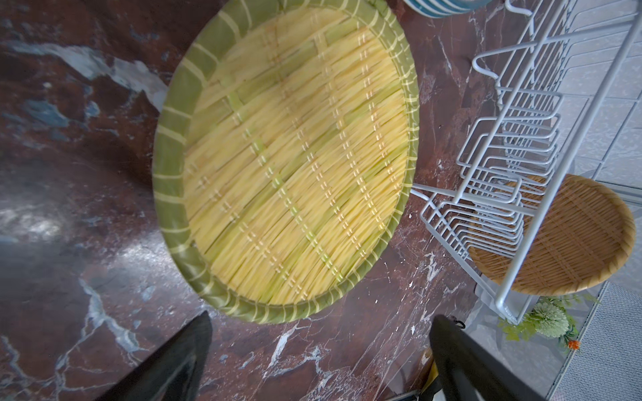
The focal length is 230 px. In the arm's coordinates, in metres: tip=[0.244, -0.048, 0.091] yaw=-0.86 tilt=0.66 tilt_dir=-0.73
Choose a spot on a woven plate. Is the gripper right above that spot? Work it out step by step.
Woven plate: pixel (286, 142)
Spot straight below the gripper: (265, 261)
Gap right in the picture ≈ 0.021 m
Gap up in the picture ≈ 0.063 m
Picture right, in the arm's axes = (cos(yaw), sin(yaw)) = (cos(-0.86), sin(-0.86)) = (0.652, -0.758)
Picture up, in the arm's axes = (-sin(yaw), cos(yaw)) = (0.758, 0.652)
Move = gap right × picture right + gap up × picture up = 0.021 × (0.652, -0.758) + 0.063 × (0.758, 0.652) = (0.061, 0.025) m
Goal = tip + move = (0.244, -0.048) + (0.061, 0.025) = (0.305, -0.023) m
Distance to move = √(0.061² + 0.025²) = 0.066 m
Lined up (within 0.02 m)? 0.066 ≥ 0.02, so no
